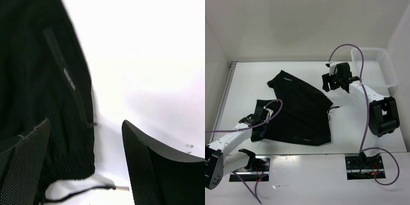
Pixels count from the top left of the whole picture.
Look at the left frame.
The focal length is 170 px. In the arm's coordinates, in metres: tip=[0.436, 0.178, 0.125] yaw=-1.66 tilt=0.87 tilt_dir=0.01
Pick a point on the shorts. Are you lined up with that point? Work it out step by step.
Shorts: at (11, 64)
Where the gripper would land if it went straight down: (96, 115)
Offset right in the picture ≈ -0.129 m
Offset up in the picture ≈ 0.079 m
Picture right, in the arm's axes = (cos(yaw), sin(yaw)) = (cos(-1.66), sin(-1.66)) = (-0.089, -0.996)
Picture up, in the arm's axes = (-sin(yaw), cos(yaw)) = (0.996, -0.089)
Move = offset right * picture right + offset up * picture up = -0.129 * (-0.089, -0.996) + 0.079 * (0.996, -0.089) = (0.090, 0.121) m
Target = tip + move = (0.436, 0.178) + (0.090, 0.121) = (0.526, 0.299) m
Distance to move = sqrt(0.090^2 + 0.121^2) = 0.151 m
Lined up (within 0.02 m)? 0.151 >= 0.02, so no
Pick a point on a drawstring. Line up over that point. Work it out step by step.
Drawstring: at (78, 193)
Where the gripper would land if it went straight down: (96, 115)
Offset right in the picture ≈ -0.030 m
Offset up in the picture ≈ -0.125 m
Picture right, in the arm's axes = (cos(yaw), sin(yaw)) = (cos(-1.66), sin(-1.66)) = (-0.089, -0.996)
Picture up, in the arm's axes = (-sin(yaw), cos(yaw)) = (0.996, -0.089)
Move = offset right * picture right + offset up * picture up = -0.030 * (-0.089, -0.996) + (-0.125) * (0.996, -0.089) = (-0.122, 0.041) m
Target = tip + move = (0.436, 0.178) + (-0.122, 0.041) = (0.314, 0.219) m
Distance to move = sqrt((-0.122)^2 + 0.041^2) = 0.129 m
Lined up before moving (within 0.02 m)? 0.129 >= 0.02, so no
